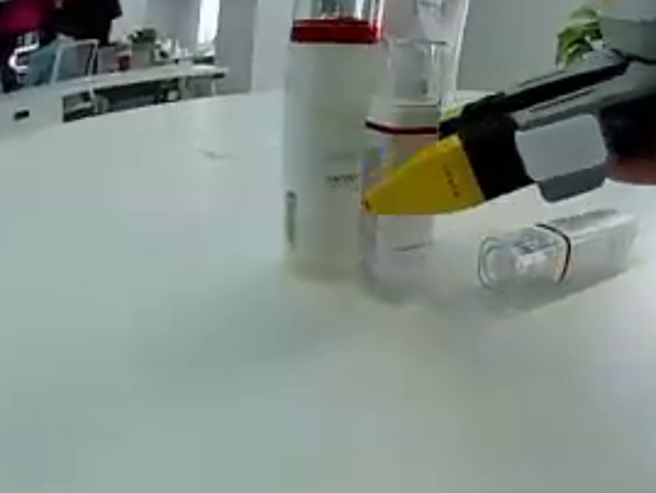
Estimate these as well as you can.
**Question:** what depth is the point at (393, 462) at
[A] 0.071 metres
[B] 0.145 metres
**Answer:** B

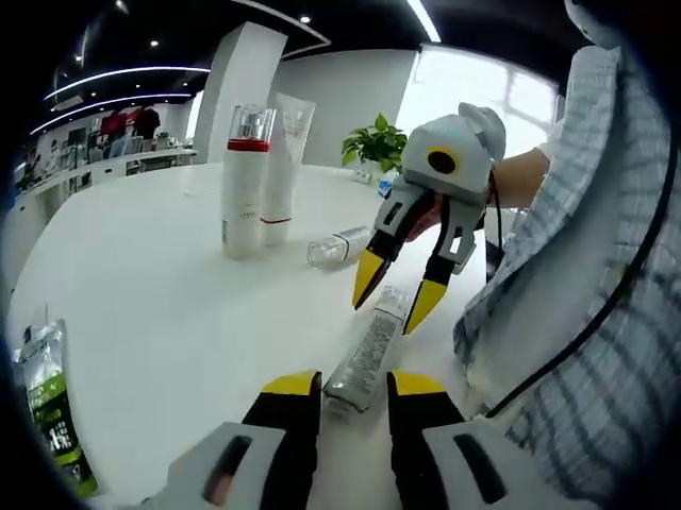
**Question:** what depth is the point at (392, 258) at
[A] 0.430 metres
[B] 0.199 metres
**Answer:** B

